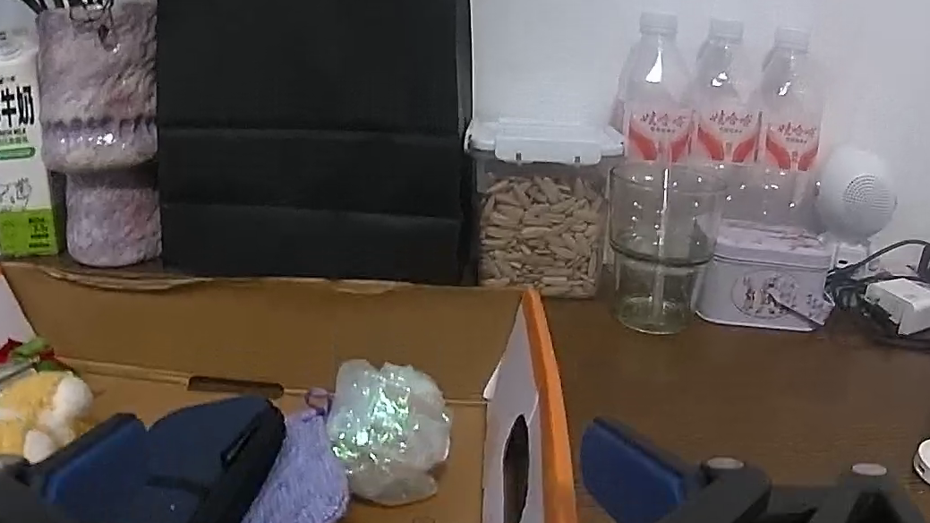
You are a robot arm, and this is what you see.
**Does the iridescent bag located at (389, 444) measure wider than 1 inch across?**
Yes

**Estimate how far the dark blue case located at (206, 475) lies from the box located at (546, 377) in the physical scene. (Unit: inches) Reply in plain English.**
That's roughly 5.3 inches.

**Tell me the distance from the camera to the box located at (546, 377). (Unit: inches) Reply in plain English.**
Its depth is about 9.8 inches.

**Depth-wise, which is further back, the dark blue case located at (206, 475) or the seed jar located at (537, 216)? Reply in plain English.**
The seed jar is farther.

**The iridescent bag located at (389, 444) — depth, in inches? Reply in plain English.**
It's about 10.5 inches away.

